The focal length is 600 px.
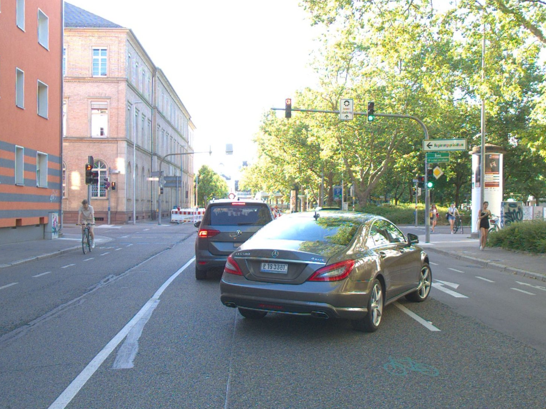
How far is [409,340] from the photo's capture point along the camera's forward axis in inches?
278

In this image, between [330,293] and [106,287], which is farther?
[106,287]

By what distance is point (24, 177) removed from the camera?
73.9 ft

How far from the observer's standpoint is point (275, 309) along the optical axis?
6835 mm

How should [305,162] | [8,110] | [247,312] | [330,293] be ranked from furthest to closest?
[305,162]
[8,110]
[247,312]
[330,293]

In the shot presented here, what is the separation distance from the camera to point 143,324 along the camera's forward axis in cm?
791

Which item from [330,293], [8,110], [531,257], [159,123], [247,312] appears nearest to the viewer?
[330,293]

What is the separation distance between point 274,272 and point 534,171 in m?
52.8

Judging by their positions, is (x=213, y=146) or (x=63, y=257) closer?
(x=63, y=257)

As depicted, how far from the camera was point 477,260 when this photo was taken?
1843 centimetres

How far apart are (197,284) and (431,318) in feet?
16.1

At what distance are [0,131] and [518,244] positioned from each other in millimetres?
17815

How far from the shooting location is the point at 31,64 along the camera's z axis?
23.2 meters

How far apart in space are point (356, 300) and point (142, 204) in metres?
45.9

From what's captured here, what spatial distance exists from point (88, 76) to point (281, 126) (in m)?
30.5

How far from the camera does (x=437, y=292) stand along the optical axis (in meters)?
11.2

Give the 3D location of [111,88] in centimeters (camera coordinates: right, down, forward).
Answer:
(-1179, -810, 4385)

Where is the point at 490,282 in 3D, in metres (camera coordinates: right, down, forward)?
(4.67, 1.60, 13.08)

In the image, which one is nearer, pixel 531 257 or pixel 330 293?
pixel 330 293

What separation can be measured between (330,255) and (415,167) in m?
55.5

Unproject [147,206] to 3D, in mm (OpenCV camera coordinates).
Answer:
(-11199, 170, 53649)

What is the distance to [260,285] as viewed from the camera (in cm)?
698

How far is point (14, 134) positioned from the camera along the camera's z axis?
2145 cm
